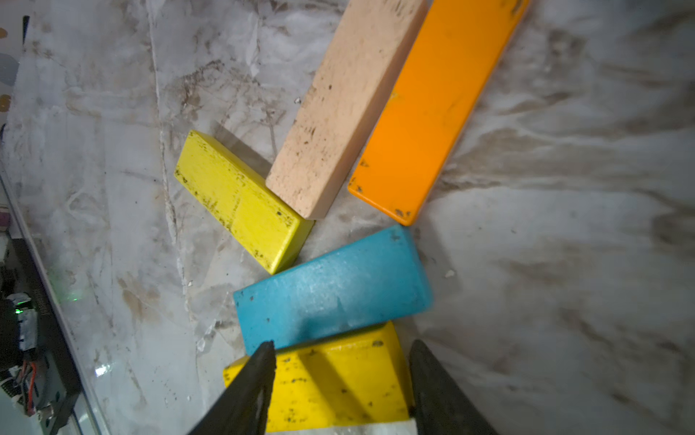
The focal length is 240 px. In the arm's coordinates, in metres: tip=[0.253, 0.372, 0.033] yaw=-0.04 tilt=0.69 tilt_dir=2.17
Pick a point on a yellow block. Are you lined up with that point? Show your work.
Yellow block: pixel (338, 384)
Where the gripper would land if lowered straight down: (344, 355)
Gap right in the image: about -0.001 m
Gap up in the image: about -0.008 m
Image right, in the arm's axes = (cos(yaw), sin(yaw)) = (cos(-0.04), sin(-0.04)) = (0.999, -0.040)
Image up, in the arm's axes = (-sin(yaw), cos(yaw)) = (0.040, 0.999)
Move = gap right * image right + gap up * image up = -0.001 * (0.999, -0.040) + (-0.008) * (0.040, 0.999) = (-0.001, -0.008) m
Target = tip + move = (0.253, 0.372) + (-0.001, -0.008) = (0.252, 0.364) m
Distance to move = sqrt((-0.001)^2 + (-0.008)^2) = 0.008 m
Lined up (within 0.02 m)? 0.008 < 0.02, so yes
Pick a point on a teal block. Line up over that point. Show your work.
Teal block: pixel (331, 290)
Where the gripper would land if lowered straight down: (344, 355)
Gap right in the image: about -0.005 m
Gap up in the image: about 0.024 m
Image right, in the arm's axes = (cos(yaw), sin(yaw)) = (cos(-0.04), sin(-0.04)) = (0.999, -0.040)
Image up, in the arm's axes = (-sin(yaw), cos(yaw)) = (0.040, 0.999)
Move = gap right * image right + gap up * image up = -0.005 * (0.999, -0.040) + 0.024 * (0.040, 0.999) = (-0.004, 0.024) m
Target = tip + move = (0.253, 0.372) + (-0.004, 0.024) = (0.249, 0.396) m
Distance to move = sqrt((-0.004)^2 + 0.024^2) = 0.024 m
Lined up already (within 0.02 m)? 0.024 >= 0.02, so no
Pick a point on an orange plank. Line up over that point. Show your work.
Orange plank: pixel (432, 106)
Where the gripper would land if lowered straight down: (344, 355)
Gap right in the image: about 0.035 m
Gap up in the image: about 0.085 m
Image right, in the arm's axes = (cos(yaw), sin(yaw)) = (cos(-0.04), sin(-0.04)) = (0.999, -0.040)
Image up, in the arm's axes = (-sin(yaw), cos(yaw)) = (0.040, 0.999)
Move = gap right * image right + gap up * image up = 0.035 * (0.999, -0.040) + 0.085 * (0.040, 0.999) = (0.038, 0.084) m
Target = tip + move = (0.253, 0.372) + (0.038, 0.084) = (0.291, 0.456) m
Distance to move = sqrt(0.038^2 + 0.084^2) = 0.092 m
Lined up already (within 0.02 m)? 0.092 >= 0.02, so no
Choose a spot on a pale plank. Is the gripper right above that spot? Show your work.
Pale plank: pixel (338, 106)
Where the gripper would land if lowered straight down: (344, 355)
Gap right in the image: about -0.002 m
Gap up in the image: about 0.092 m
Image right, in the arm's axes = (cos(yaw), sin(yaw)) = (cos(-0.04), sin(-0.04)) = (0.999, -0.040)
Image up, in the arm's axes = (-sin(yaw), cos(yaw)) = (0.040, 0.999)
Move = gap right * image right + gap up * image up = -0.002 * (0.999, -0.040) + 0.092 * (0.040, 0.999) = (0.002, 0.092) m
Target = tip + move = (0.253, 0.372) + (0.002, 0.092) = (0.255, 0.464) m
Distance to move = sqrt(0.002^2 + 0.092^2) = 0.092 m
Lined up (within 0.02 m)? 0.092 >= 0.02, so no
